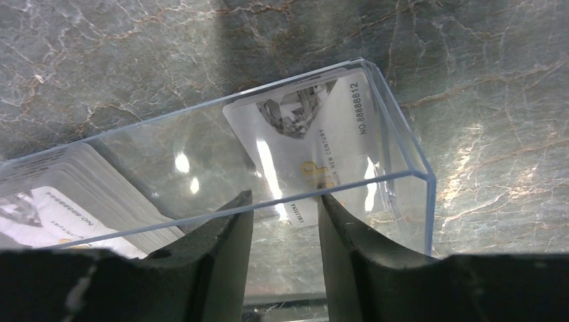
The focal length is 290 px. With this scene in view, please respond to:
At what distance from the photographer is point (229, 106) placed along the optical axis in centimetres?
12.7

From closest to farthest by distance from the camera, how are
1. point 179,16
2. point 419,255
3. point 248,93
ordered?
1. point 419,255
2. point 179,16
3. point 248,93

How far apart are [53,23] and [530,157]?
0.219m

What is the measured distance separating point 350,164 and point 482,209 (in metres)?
0.107

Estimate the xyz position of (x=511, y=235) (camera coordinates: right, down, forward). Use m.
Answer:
(0.155, 0.051, 0.201)

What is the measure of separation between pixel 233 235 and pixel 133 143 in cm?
8.4

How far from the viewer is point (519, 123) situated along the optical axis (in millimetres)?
134

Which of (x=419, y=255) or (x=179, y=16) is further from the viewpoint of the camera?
(x=179, y=16)

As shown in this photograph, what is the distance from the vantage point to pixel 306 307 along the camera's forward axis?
11.57 inches

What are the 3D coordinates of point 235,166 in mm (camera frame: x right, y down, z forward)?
(-28, 2, 153)

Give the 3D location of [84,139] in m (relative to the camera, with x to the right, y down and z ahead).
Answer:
(-0.100, -0.011, 0.140)

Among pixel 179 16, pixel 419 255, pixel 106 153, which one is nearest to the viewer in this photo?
pixel 419 255

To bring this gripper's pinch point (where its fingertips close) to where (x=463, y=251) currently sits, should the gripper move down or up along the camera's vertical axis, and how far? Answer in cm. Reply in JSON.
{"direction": "down", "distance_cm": 4.8}

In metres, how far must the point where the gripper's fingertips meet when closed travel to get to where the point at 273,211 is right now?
0.034

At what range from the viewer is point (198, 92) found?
4.83 inches

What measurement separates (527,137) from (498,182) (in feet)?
0.107

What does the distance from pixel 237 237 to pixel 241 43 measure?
7.0 cm

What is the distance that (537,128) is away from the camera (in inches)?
5.32

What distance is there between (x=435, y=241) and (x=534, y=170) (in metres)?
0.079

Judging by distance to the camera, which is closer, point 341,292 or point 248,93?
point 341,292

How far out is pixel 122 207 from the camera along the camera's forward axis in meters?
0.150

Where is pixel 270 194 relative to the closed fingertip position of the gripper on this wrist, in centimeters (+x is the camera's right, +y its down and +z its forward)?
(-0.8, -0.1, 0.9)

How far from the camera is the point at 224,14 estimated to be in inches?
3.97

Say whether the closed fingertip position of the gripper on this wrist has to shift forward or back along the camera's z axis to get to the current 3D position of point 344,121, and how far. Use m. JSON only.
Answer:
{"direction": "back", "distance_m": 0.030}

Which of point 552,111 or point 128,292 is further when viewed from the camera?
point 552,111

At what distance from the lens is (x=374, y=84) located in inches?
4.49

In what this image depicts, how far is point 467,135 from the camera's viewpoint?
5.46 inches
